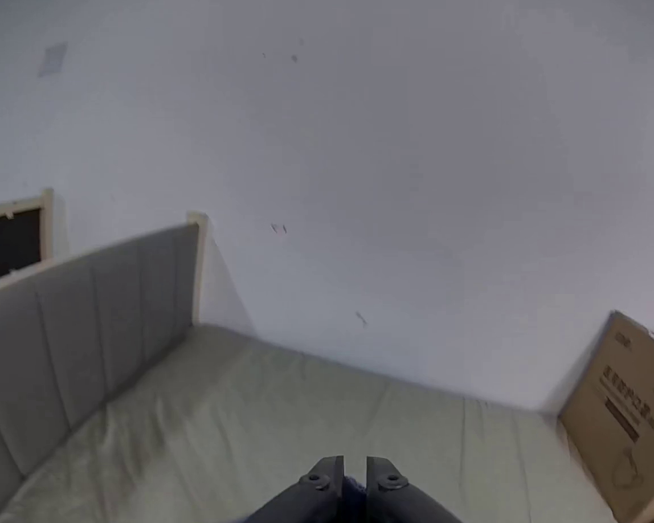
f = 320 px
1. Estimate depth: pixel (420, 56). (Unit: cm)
85.7 cm.
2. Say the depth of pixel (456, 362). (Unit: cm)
100.9 cm.
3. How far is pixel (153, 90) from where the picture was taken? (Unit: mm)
1040 mm.
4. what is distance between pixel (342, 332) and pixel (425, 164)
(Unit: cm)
60.7 cm.
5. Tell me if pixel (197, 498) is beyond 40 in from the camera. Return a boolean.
False
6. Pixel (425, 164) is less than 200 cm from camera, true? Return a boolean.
True
